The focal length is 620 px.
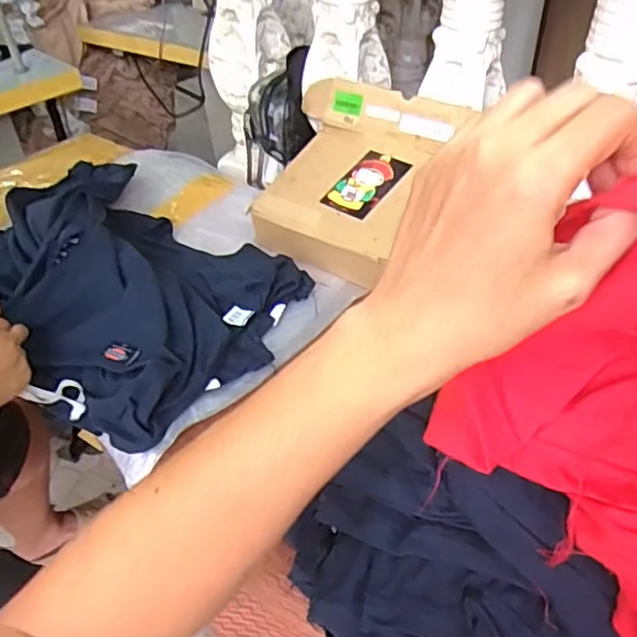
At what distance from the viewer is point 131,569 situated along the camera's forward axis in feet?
0.87

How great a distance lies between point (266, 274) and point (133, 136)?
1.27 meters

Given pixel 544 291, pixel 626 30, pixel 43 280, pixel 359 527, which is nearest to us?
pixel 544 291

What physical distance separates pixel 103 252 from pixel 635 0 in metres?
0.70

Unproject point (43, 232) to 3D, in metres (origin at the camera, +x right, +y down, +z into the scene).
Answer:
(-0.379, -0.115, 0.900)

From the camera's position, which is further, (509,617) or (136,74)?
(136,74)

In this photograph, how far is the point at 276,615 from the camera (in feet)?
2.48

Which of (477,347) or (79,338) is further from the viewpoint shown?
(79,338)

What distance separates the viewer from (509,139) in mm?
241

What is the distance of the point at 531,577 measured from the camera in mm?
341

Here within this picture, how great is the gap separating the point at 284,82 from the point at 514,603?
0.90 meters

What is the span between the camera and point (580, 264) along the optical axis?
0.819 feet

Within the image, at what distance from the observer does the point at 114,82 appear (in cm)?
177.8

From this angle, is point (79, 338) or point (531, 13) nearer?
point (79, 338)

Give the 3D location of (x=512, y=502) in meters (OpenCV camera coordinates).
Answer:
(0.117, 0.111, 0.362)

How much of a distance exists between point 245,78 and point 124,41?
0.53 meters

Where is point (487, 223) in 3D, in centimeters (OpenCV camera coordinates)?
(6.5, -3.6, 24.0)

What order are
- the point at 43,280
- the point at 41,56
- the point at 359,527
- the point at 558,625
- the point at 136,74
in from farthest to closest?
the point at 136,74
the point at 41,56
the point at 43,280
the point at 359,527
the point at 558,625

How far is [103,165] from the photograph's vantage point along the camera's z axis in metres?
1.17

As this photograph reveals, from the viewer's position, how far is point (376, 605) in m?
0.40

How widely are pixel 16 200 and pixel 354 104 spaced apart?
0.55 meters

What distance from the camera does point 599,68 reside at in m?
0.76

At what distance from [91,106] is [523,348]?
1.66 m
